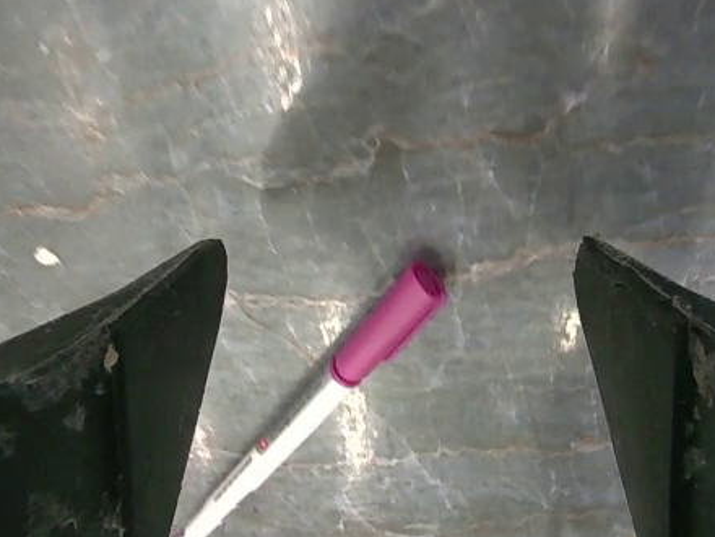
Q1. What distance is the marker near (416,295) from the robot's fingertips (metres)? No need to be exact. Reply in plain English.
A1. Right now, the marker near (416,295) is 0.02 metres from the gripper tips.

